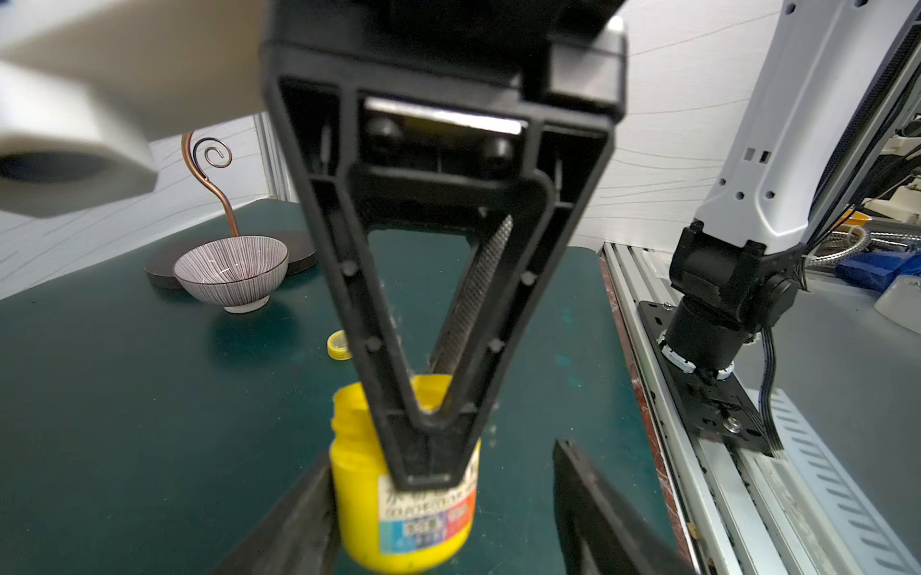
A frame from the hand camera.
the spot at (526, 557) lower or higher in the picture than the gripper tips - Lower.
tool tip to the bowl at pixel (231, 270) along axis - 11.7 inches.
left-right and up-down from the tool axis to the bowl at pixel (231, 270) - 10.9 inches left and 3.3 inches down.
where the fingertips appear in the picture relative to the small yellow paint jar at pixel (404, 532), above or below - Above.
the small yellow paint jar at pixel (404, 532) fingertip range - 0.9 inches.
